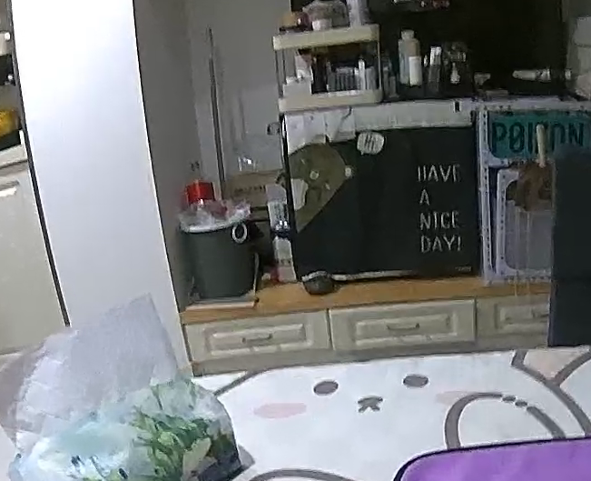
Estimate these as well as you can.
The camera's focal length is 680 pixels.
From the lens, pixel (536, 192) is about 2.07 m away.
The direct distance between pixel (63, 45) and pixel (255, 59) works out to 0.73 m.
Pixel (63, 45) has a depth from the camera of 2.08 m.
